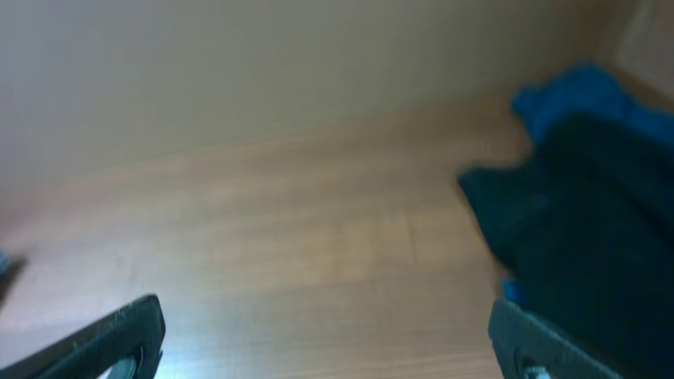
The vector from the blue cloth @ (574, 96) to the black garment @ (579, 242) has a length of 28.6 centimeters.
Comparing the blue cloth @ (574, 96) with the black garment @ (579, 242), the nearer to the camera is the black garment.
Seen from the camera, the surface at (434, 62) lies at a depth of 65.4 centimeters.
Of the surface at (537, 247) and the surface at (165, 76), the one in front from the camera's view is the surface at (537, 247).
